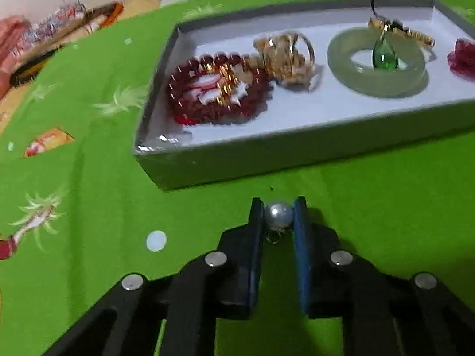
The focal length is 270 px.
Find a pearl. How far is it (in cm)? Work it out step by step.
Location: (278, 213)
Opposite edges: (279, 201), (279, 229)
Size in pixels = 229 - 201 = 28 px
Physical size ≈ 1.2 cm
Depth = focal length · physical size / size in pixels = 270 · 1.2 / 28 = 11.6 cm
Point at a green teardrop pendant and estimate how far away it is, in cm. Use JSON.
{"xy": [384, 57], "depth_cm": 19.3}
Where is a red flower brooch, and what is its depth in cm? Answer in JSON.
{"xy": [468, 61], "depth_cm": 18.5}
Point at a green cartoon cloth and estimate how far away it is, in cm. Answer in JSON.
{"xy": [431, 205], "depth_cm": 12.6}
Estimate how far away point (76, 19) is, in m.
0.76
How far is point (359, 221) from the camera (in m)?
0.13
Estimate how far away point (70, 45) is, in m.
0.36
